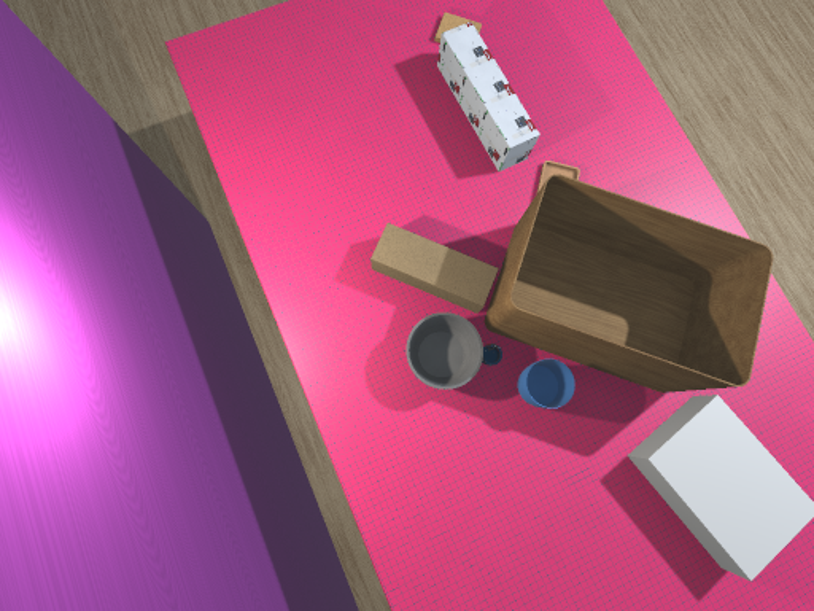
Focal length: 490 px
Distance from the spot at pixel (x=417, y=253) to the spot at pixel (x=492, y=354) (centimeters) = 21.9 cm
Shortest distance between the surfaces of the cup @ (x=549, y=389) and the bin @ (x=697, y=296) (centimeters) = 2.3 cm
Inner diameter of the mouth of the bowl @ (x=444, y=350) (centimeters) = 11.7 cm
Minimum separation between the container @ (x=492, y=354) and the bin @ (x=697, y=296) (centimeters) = 2.3 cm
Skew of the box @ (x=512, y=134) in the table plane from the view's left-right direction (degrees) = 63 deg
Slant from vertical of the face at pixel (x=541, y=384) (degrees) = 90 deg
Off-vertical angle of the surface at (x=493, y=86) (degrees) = 90 deg
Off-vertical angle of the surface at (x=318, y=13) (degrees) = 90 deg
